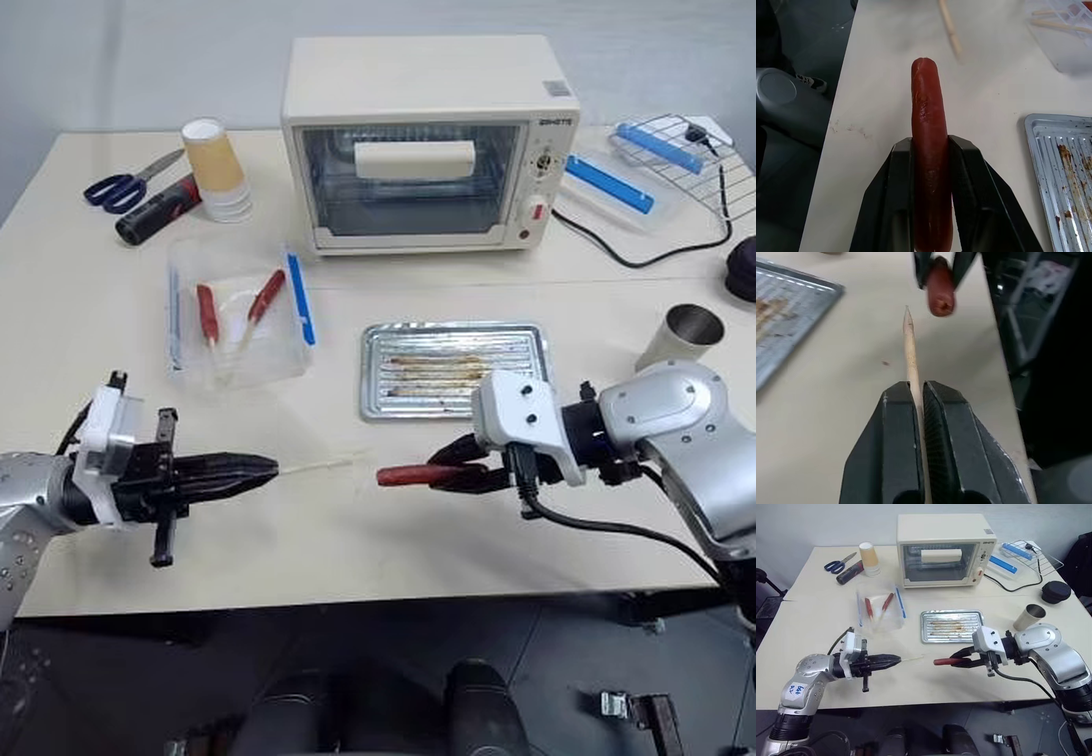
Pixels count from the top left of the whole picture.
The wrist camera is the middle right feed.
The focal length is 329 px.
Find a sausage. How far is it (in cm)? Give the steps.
Position in the image: (939, 297)
Opposite edges: (926, 288), (954, 285)
Size in pixels = √((954 − 926)² + (288 − 285)²) = 28 px
Actual size ≈ 1.9 cm
Distance = focal length × actual size / size in pixels = 329 × 1.9 / 28 = 22.3 cm
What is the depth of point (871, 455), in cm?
6.7
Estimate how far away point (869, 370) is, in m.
0.287
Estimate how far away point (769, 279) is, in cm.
38.6
